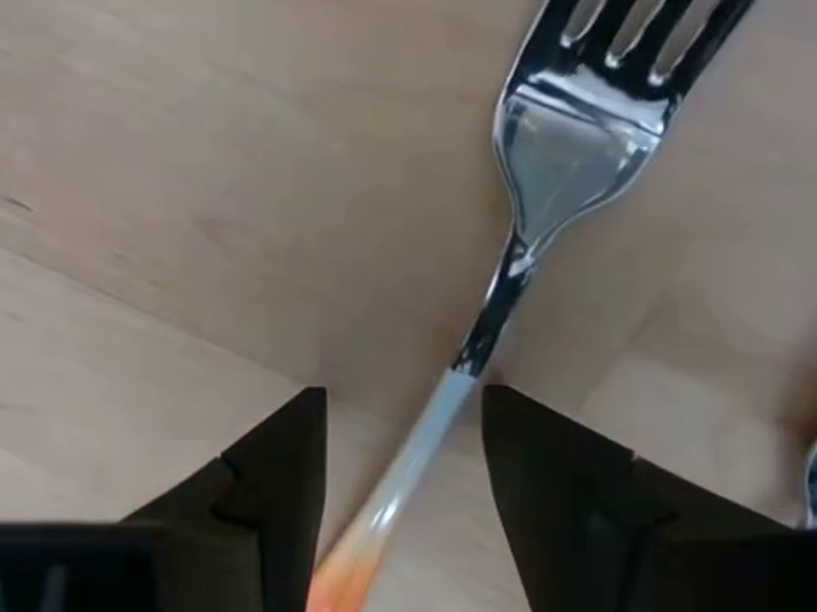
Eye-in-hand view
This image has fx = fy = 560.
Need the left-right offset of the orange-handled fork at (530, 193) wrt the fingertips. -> About 2 cm right, I think.
